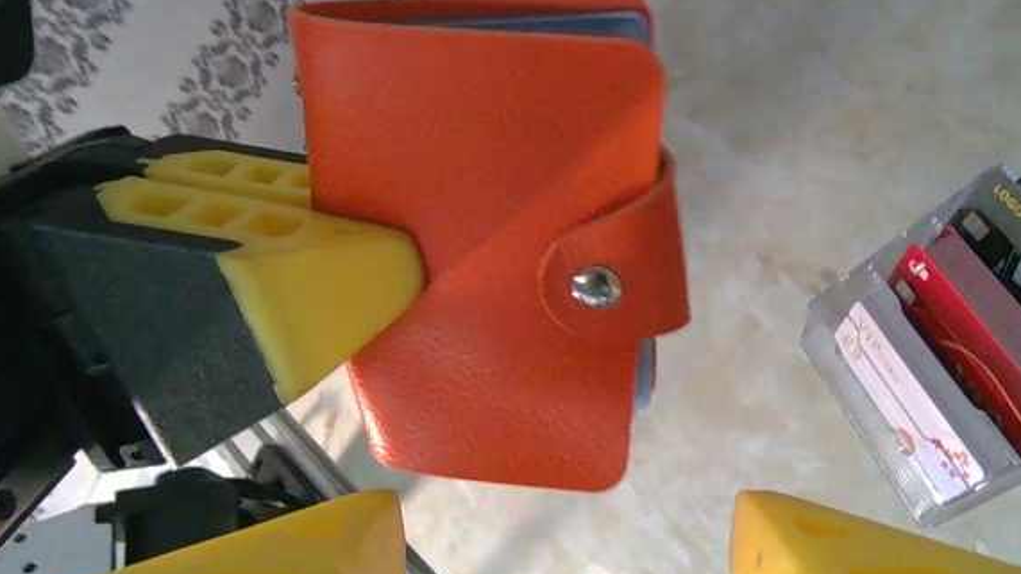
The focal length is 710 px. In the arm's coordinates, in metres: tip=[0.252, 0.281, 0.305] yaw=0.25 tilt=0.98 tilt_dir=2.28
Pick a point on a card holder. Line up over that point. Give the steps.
Card holder: pixel (476, 235)
Spot straight below the gripper: (914, 535)
Error right in the picture ~ -0.034 m
Error up in the picture ~ 0.057 m
Picture right, in the arm's axes = (cos(yaw), sin(yaw)) = (cos(0.25), sin(0.25)) = (0.969, 0.247)
Picture up, in the arm's axes = (-sin(yaw), cos(yaw)) = (-0.247, 0.969)
Move = error right * picture right + error up * picture up = -0.034 * (0.969, 0.247) + 0.057 * (-0.247, 0.969) = (-0.047, 0.047) m
Target = tip + move = (0.252, 0.281) + (-0.047, 0.047) = (0.205, 0.328) m
Distance to move = sqrt((-0.047)**2 + 0.047**2) = 0.066 m
Lined up before moving (within 0.02 m)? 0.066 >= 0.02, so no
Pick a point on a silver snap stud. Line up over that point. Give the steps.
Silver snap stud: pixel (598, 288)
Spot straight below the gripper: (914, 535)
Error right in the picture ~ -0.014 m
Error up in the picture ~ 0.047 m
Picture right, in the arm's axes = (cos(yaw), sin(yaw)) = (cos(0.25), sin(0.25)) = (0.969, 0.247)
Picture up, in the arm's axes = (-sin(yaw), cos(yaw)) = (-0.247, 0.969)
Move = error right * picture right + error up * picture up = -0.014 * (0.969, 0.247) + 0.047 * (-0.247, 0.969) = (-0.025, 0.042) m
Target = tip + move = (0.252, 0.281) + (-0.025, 0.042) = (0.227, 0.323) m
Distance to move = sqrt((-0.025)**2 + 0.042**2) = 0.049 m
Lined up before moving (within 0.02 m)? 0.049 >= 0.02, so no
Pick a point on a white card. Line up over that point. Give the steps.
White card: pixel (903, 403)
Spot straight below the gripper: (914, 535)
Error right in the picture ~ 0.012 m
Error up in the picture ~ 0.054 m
Picture right, in the arm's axes = (cos(yaw), sin(yaw)) = (cos(0.25), sin(0.25)) = (0.969, 0.247)
Picture up, in the arm's axes = (-sin(yaw), cos(yaw)) = (-0.247, 0.969)
Move = error right * picture right + error up * picture up = 0.012 * (0.969, 0.247) + 0.054 * (-0.247, 0.969) = (-0.002, 0.055) m
Target = tip + move = (0.252, 0.281) + (-0.002, 0.055) = (0.250, 0.336) m
Distance to move = sqrt((-0.002)**2 + 0.055**2) = 0.055 m
Lined up before moving (within 0.02 m)? 0.055 >= 0.02, so no
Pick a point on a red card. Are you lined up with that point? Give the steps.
Red card: pixel (984, 342)
Spot straight below the gripper: (914, 535)
Error right in the picture ~ 0.048 m
Error up in the picture ~ 0.069 m
Picture right, in the arm's axes = (cos(yaw), sin(yaw)) = (cos(0.25), sin(0.25)) = (0.969, 0.247)
Picture up, in the arm's axes = (-sin(yaw), cos(yaw)) = (-0.247, 0.969)
Move = error right * picture right + error up * picture up = 0.048 * (0.969, 0.247) + 0.069 * (-0.247, 0.969) = (0.029, 0.079) m
Target = tip + move = (0.252, 0.281) + (0.029, 0.079) = (0.281, 0.360) m
Distance to move = sqrt(0.029**2 + 0.079**2) = 0.084 m
Lined up (within 0.02 m)? 0.084 >= 0.02, so no
